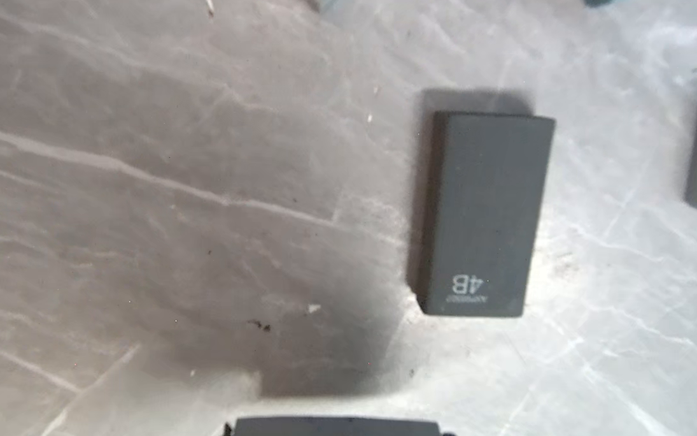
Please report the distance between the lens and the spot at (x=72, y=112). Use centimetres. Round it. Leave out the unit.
9
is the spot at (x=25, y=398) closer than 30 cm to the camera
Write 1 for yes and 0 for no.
1
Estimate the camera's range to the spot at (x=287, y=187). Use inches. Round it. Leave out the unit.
4
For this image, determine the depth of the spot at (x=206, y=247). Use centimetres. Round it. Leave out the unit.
10
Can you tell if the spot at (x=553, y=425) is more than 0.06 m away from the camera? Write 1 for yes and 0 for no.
1
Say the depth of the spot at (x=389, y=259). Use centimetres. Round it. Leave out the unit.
11
